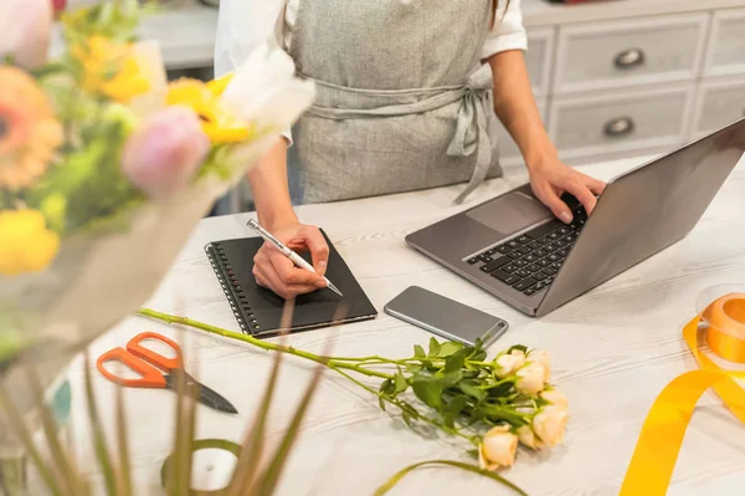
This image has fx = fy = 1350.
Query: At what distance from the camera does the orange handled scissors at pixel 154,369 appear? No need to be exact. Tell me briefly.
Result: Maybe 4 feet.
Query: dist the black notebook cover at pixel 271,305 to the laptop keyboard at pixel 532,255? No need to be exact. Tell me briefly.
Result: Close to 1 foot.
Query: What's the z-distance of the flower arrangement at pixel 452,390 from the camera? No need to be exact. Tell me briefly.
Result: 4 feet or so.
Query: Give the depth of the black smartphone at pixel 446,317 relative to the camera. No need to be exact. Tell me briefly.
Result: Around 5 feet.
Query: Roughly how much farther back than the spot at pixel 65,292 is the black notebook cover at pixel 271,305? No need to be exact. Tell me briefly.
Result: Roughly 2 feet.
